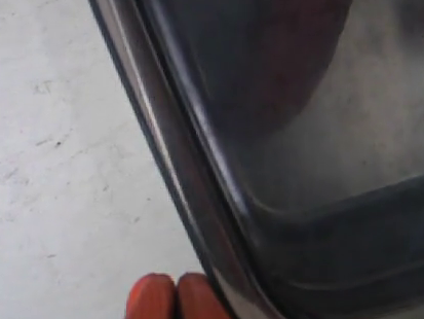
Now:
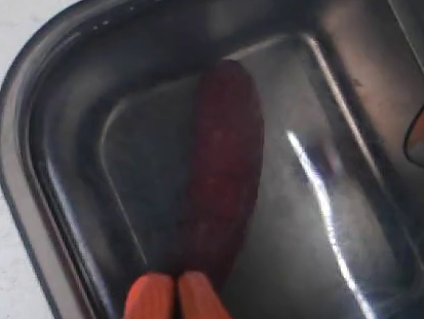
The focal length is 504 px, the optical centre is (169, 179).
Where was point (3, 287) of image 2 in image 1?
[66, 98]
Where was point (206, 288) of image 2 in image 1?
on the gripper
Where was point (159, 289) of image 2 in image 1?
on the gripper
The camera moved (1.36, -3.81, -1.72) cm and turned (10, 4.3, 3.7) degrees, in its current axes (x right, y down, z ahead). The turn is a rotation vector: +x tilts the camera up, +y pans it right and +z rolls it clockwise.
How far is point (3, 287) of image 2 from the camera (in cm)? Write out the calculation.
Match in image 1: (66, 98)
Lens distortion: small
With the camera's turn undone = (66, 98) rotated by (-10, -4.3, -3.7) degrees = (25, 194)
Disparity in y = 194 - 287 = -93 px
Pixels from centre = 194 - 179 = 15 px
Depth = (focal length * move down - pixels from centre * move ahead) / disparity = (504 * (-3.81) - 15 * (-1.72)) / (-93) = (-1920.24 - (-25.8)) / (-93) = -1894.44 / (-93) = 20.4 cm
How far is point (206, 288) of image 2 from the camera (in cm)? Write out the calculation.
Match in image 1: it moves with the camera, so can't triangulate
Depth: about 10.7 cm
